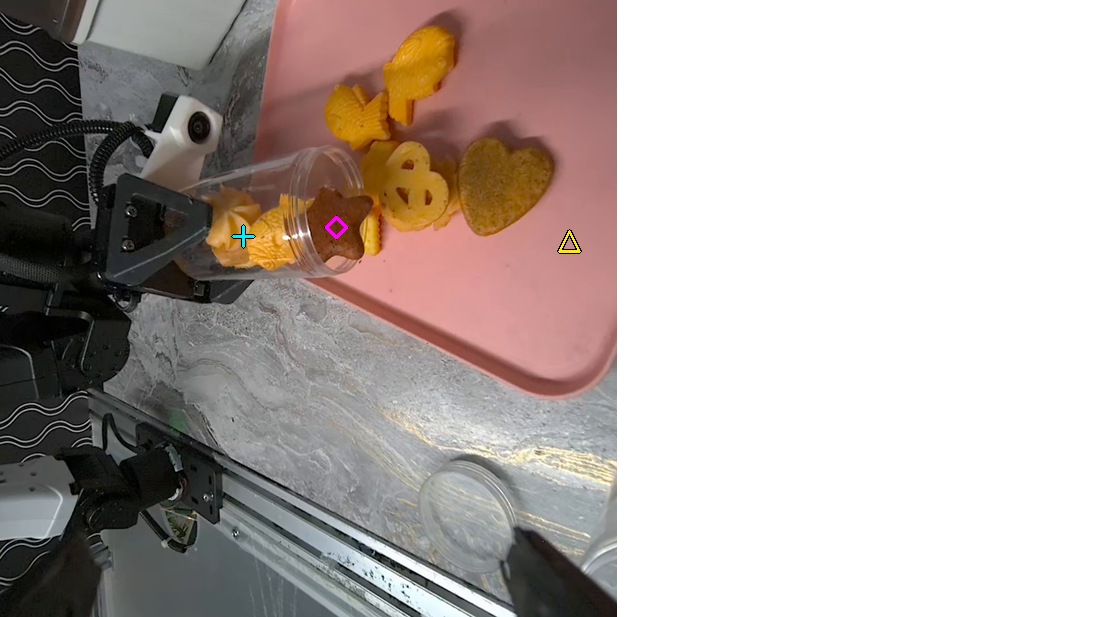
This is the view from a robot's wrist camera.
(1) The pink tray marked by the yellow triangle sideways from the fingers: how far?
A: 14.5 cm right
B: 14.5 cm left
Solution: A
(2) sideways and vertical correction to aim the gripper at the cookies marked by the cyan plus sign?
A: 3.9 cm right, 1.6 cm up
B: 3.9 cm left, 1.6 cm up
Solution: B
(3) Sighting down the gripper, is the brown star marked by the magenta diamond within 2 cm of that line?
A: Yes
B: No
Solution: B
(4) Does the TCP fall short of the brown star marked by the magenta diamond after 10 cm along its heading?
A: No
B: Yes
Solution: B
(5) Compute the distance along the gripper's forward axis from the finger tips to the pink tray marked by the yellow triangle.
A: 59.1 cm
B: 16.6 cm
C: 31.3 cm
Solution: B
